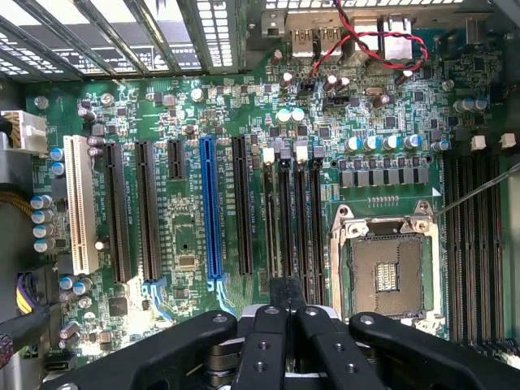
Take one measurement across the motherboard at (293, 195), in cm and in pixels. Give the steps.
Physical size ≈ 27.1 cm
Edges: (38, 214), (444, 185)
Apparent size = √((444 − 38)² + (214 − 185)²) = 407 px
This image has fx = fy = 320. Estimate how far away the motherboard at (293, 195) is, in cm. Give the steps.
Depth = focal length × physical size ÷ apparent size = 320 × 27.1 ÷ 407 = 21.3 cm
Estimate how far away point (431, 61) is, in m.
0.219
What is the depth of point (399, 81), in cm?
21.3
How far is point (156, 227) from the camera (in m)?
0.212
